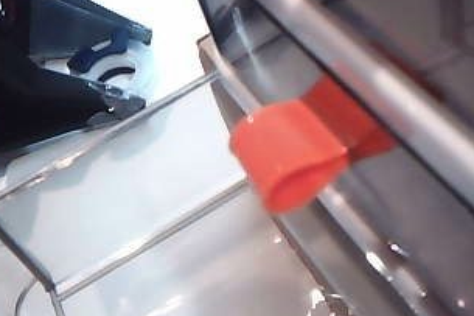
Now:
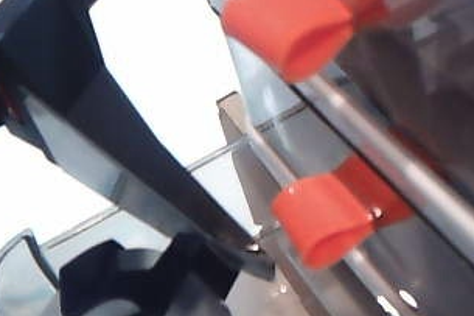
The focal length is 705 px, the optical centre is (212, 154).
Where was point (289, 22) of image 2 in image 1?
out of view
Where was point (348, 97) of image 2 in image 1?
out of view
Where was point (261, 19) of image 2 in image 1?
out of view
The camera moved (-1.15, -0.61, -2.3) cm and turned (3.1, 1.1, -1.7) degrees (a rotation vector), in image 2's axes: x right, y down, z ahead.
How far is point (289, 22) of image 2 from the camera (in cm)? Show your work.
In image 1: out of view, so can't triangulate
Estimated depth ≈ 9.6 cm
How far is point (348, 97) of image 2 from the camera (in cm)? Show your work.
In image 1: out of view, so can't triangulate
Estimated depth ≈ 11.6 cm
